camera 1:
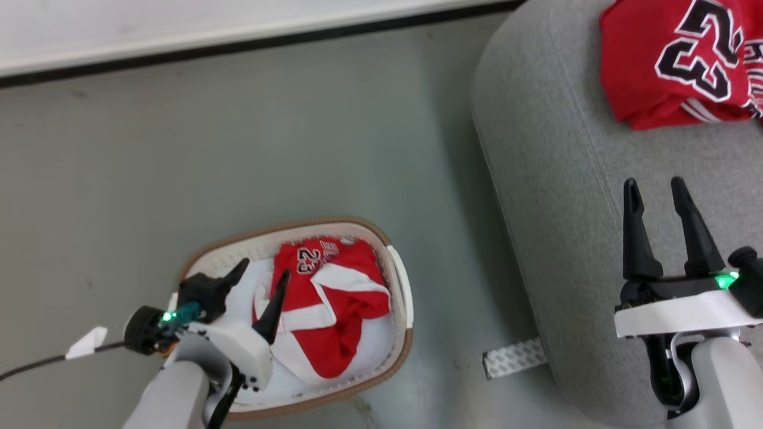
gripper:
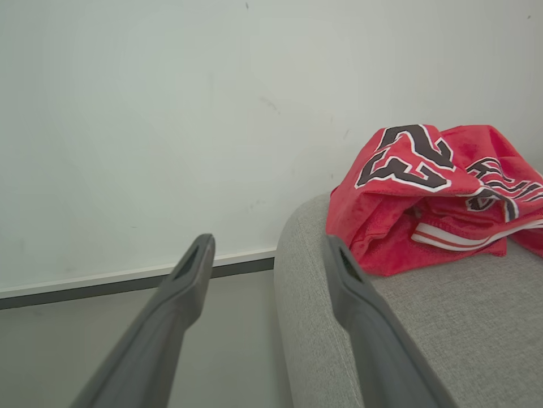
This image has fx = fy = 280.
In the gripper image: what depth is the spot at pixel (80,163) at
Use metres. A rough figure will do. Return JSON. {"result_m": 0.56}
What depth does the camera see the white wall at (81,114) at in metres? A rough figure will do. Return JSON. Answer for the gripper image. {"result_m": 0.52}
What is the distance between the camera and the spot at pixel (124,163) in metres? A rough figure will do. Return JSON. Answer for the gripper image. {"result_m": 0.58}
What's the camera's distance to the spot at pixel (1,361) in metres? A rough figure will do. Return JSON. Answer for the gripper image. {"result_m": 0.57}
